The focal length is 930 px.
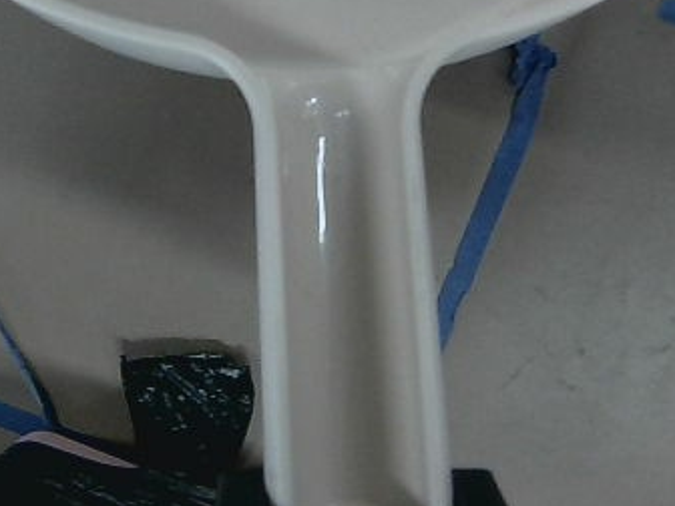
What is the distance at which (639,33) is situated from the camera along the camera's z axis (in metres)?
0.35

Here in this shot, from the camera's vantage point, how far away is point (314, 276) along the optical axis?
0.536ft

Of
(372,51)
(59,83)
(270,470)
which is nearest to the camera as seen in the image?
(270,470)

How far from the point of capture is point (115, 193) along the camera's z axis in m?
0.35

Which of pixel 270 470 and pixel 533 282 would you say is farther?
pixel 533 282

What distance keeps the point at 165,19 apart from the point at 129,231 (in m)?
0.16

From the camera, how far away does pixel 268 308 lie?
0.16 metres

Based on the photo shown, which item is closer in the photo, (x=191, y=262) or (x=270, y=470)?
(x=270, y=470)

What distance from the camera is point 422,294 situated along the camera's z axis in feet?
0.52

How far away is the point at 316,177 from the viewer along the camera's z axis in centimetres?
16.6

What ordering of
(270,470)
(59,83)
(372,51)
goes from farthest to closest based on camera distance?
(59,83)
(372,51)
(270,470)

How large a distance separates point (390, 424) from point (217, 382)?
207 millimetres

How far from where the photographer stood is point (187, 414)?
35.9 cm

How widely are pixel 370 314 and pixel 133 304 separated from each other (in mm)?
218

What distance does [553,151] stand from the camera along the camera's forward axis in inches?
13.96

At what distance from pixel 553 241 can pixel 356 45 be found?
0.545 ft

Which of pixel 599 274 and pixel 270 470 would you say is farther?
pixel 599 274

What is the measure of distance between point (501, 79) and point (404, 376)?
21.7cm

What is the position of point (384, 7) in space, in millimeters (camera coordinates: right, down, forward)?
(11, -59, 223)

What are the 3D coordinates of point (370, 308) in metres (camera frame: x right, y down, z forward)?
(0.006, 0.009, 0.162)

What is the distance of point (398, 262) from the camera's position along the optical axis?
0.524 ft

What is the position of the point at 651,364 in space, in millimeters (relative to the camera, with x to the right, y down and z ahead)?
(120, 42, 369)

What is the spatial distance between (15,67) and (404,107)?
9.21 inches
